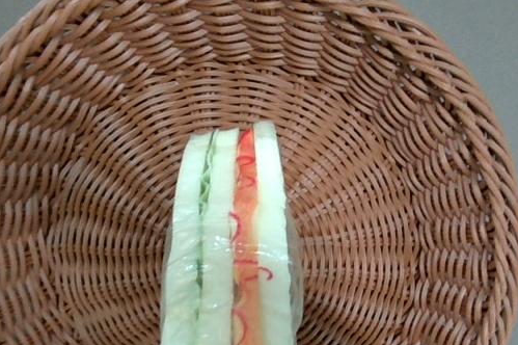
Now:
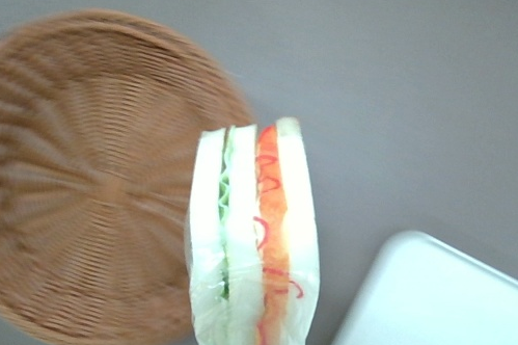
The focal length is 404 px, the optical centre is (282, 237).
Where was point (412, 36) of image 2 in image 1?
out of view
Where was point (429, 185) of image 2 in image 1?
out of view
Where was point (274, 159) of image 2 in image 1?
moved
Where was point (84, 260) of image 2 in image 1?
out of view
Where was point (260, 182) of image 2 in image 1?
moved
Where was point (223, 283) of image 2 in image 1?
moved
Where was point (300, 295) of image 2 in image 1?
moved
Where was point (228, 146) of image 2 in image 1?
moved
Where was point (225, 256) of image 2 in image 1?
moved
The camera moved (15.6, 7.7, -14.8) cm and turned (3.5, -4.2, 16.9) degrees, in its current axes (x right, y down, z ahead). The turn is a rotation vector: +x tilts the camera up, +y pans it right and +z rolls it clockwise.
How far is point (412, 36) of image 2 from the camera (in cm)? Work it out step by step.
In image 1: out of view, so can't triangulate
Depth ~ 38.3 cm
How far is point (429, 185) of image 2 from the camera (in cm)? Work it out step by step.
In image 1: out of view, so can't triangulate
Depth ~ 39.5 cm
